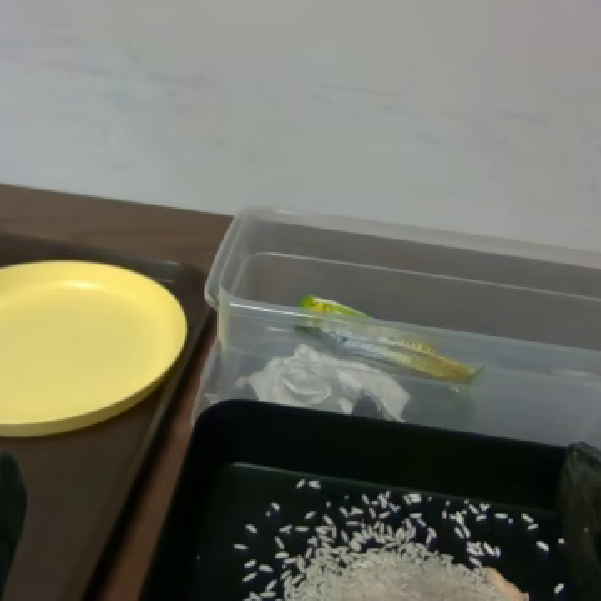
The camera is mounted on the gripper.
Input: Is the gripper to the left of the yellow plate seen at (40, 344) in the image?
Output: no
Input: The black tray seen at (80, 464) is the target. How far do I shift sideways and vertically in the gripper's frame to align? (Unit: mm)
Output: 110 millimetres to the left; 136 millimetres down
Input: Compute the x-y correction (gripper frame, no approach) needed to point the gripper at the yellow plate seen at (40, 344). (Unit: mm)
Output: 168 millimetres to the left; 115 millimetres down
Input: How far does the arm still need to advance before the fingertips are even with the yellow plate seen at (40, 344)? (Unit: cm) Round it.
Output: 26 centimetres
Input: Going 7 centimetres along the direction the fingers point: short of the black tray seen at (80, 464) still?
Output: yes
